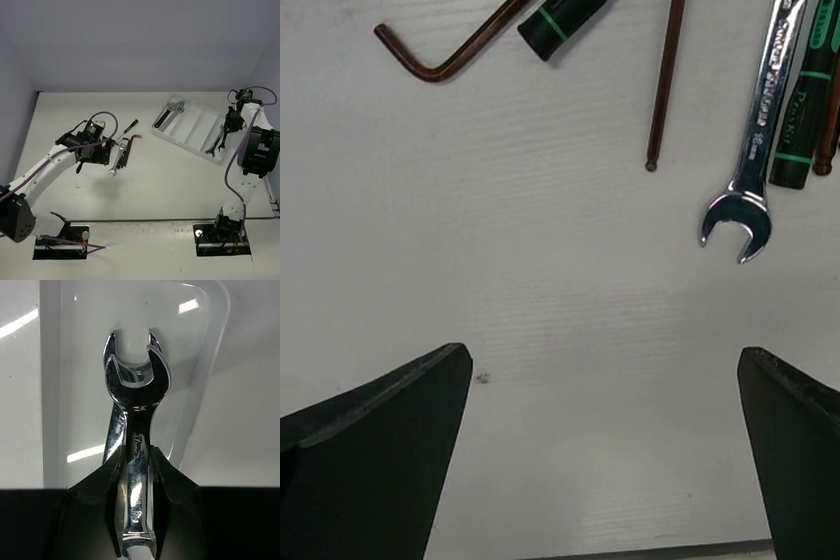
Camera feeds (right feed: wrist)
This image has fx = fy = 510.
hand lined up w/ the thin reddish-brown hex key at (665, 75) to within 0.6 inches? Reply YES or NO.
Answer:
NO
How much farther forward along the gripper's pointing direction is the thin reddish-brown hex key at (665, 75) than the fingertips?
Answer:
Close to 13.4 centimeters.
